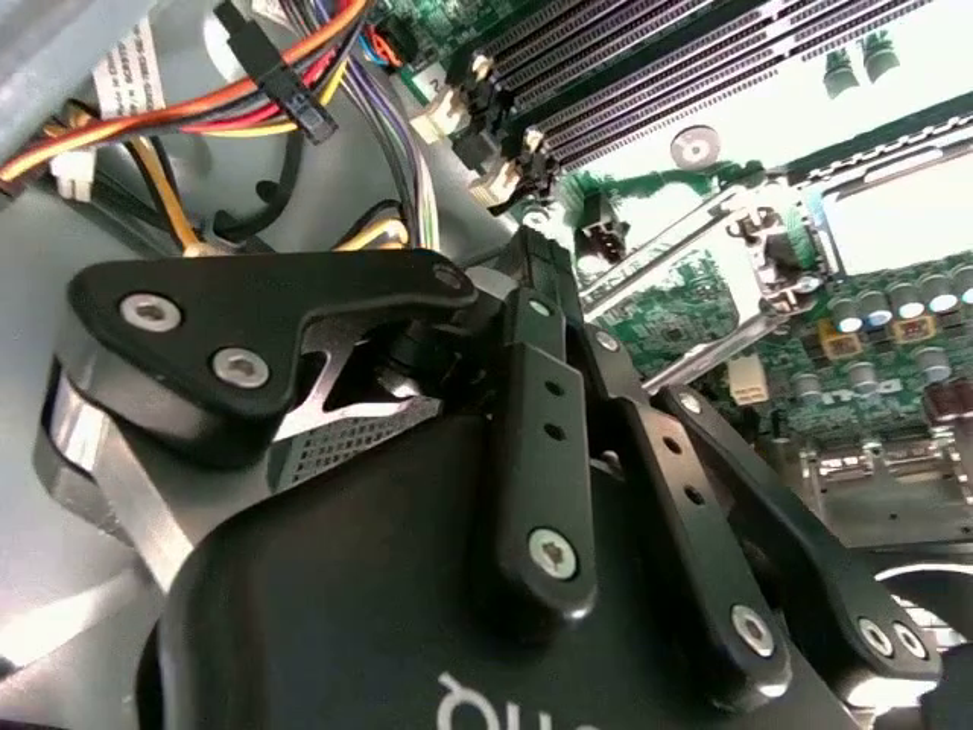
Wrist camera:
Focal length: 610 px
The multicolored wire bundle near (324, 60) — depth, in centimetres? around 10.5 cm
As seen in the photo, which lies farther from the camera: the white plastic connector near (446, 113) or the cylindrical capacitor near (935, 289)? the cylindrical capacitor
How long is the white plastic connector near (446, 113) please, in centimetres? around 1.0 cm
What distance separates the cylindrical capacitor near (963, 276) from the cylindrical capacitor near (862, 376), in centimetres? around 4.7 cm
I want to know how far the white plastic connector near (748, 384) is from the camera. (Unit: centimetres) around 19.5 cm
